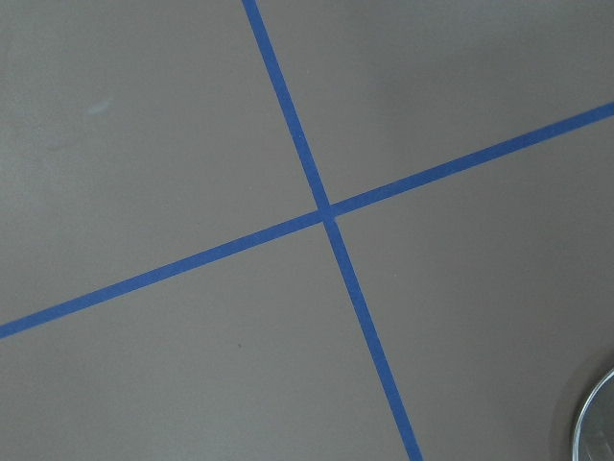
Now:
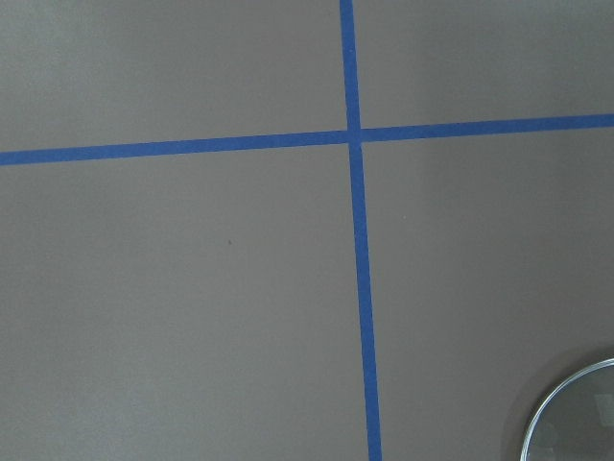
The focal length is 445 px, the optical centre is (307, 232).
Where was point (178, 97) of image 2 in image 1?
[155, 225]
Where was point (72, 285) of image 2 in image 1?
[107, 426]
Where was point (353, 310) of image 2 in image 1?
[373, 376]
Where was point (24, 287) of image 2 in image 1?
[64, 440]
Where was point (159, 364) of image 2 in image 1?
out of view
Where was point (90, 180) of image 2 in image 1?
[96, 324]
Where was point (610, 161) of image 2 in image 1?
[575, 166]
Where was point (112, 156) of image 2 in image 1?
[110, 296]
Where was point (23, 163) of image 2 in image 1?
[31, 326]
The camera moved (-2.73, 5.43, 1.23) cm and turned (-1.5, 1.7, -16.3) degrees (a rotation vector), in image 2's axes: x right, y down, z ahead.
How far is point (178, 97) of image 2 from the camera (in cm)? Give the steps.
Match in image 1: (155, 225)
Lens distortion: small
Corrected for the turn = (155, 225) rotated by (1.5, -1.7, 16.3) degrees = (150, 169)
Shift in y = 169 - 97 = 72 px
Pixels from centre = 169 - 232 = -63 px
Depth = (focal length × move down - pixels from centre × move ahead) / shift = (445 × 5.43 - (-63) × 1.23) / 72 = (2416.35 - (-77.49)) / 72 = 2493.84 / 72 = 34.6 cm
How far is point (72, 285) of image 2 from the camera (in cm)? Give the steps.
Match in image 1: (107, 426)
Lens distortion: small
Corrected for the turn = (107, 426) rotated by (1.5, -1.7, 16.3) degrees = (48, 349)
Shift in y = 349 - 285 = 64 px
Pixels from centre = 349 - 232 = 117 px
Depth = (focal length × move down - pixels from centre × move ahead) / shift = (445 × 5.43 - 117 × 1.23) / 64 = (2416.35 - 143.91) / 64 = 2272.44 / 64 = 35.5 cm
